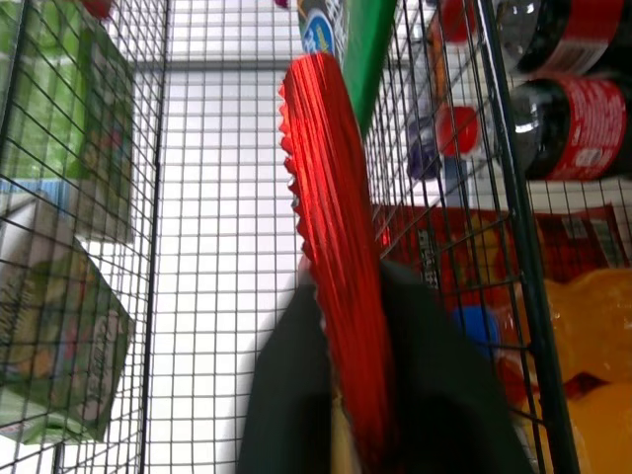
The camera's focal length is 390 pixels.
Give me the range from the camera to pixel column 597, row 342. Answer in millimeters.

219 millimeters

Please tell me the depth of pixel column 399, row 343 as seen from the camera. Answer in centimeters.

6.3 centimeters

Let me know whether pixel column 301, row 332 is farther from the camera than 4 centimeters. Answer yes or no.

yes

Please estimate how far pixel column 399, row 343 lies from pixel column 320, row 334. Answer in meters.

0.013 meters

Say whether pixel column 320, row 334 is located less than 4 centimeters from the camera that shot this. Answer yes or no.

no

